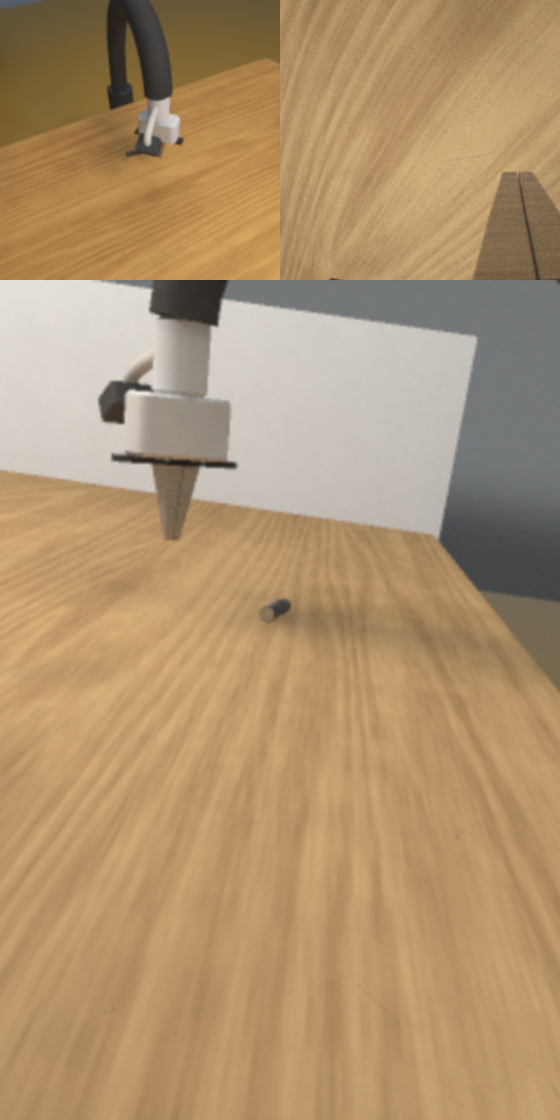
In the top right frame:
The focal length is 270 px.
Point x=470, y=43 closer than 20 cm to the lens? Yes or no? Yes.
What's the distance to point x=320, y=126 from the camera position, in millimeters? 193 mm.
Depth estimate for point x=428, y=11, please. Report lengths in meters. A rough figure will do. 0.14 m.
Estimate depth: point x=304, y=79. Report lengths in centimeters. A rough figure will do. 18 cm.
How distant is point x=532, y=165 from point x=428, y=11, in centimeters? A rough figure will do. 12 cm.
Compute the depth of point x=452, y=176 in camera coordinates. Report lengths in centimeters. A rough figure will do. 19 cm.
